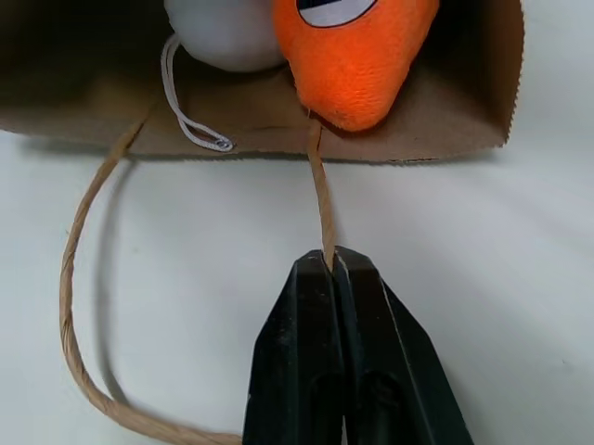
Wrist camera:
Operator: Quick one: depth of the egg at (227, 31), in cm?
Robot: It's roughly 13 centimetres from the lens.
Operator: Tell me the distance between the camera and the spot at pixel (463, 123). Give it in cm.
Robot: Roughly 13 centimetres from the viewpoint.
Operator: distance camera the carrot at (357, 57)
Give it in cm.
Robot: The depth is 11 centimetres.
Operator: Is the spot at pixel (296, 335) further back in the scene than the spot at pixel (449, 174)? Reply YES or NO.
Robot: NO
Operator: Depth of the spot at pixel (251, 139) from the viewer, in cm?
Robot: That's 14 centimetres.
